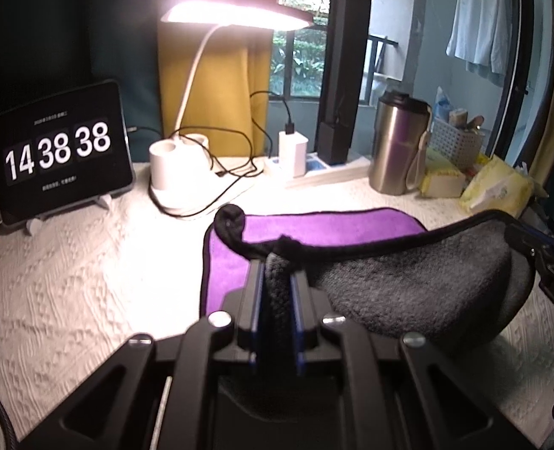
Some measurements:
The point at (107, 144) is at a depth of 313 mm.
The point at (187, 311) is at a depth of 221 mm.
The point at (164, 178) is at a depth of 336 mm.
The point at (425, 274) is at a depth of 139 mm.
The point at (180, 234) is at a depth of 297 mm.
